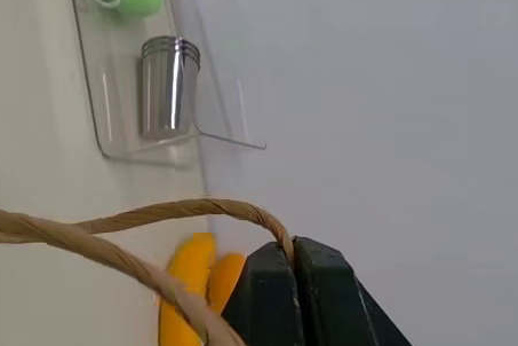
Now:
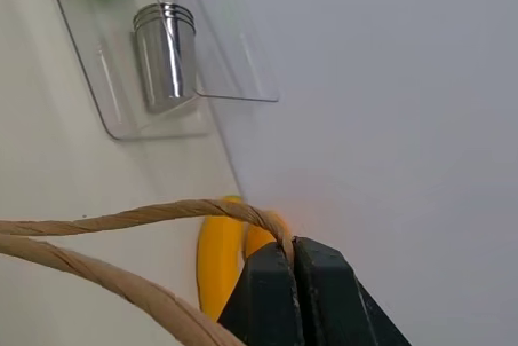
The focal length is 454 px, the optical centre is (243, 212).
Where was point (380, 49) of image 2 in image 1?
[367, 120]
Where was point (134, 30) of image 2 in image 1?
[141, 56]
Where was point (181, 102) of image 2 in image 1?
[176, 135]
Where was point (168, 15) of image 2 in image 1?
[177, 49]
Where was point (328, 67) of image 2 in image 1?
[317, 126]
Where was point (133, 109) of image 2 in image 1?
[126, 131]
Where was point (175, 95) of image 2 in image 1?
[171, 126]
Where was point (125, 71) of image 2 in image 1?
[125, 93]
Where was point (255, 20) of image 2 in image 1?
[255, 69]
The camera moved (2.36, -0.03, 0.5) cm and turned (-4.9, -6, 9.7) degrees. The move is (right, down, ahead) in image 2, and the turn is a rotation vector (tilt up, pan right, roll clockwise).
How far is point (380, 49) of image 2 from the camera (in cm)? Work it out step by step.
Match in image 1: (367, 120)
Lens distortion: small
Corrected for the turn = (367, 120) rotated by (4.9, 6, -9.7) degrees = (401, 50)
Shift in x = 401 - 380 = 21 px
Pixels from centre = 401 - 243 = 158 px
Depth = (focal length * move right - pixels from centre * move ahead) / shift = (454 * 2.36 - 158 * 0.5) / 21 = (1071.44 - 79) / 21 = 992.44 / 21 = 47.3 cm
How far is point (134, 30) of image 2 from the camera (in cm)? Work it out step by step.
Match in image 1: (141, 56)
Lens distortion: small
Corrected for the turn = (141, 56) rotated by (4.9, 6, -9.7) degrees = (159, 31)
Shift in x = 159 - 134 = 25 px
Pixels from centre = 159 - 243 = -84 px
Depth = (focal length * move right - pixels from centre * move ahead) / shift = (454 * 2.36 - (-84) * 0.5) / 25 = (1071.44 - (-42)) / 25 = 1113.44 / 25 = 44.5 cm
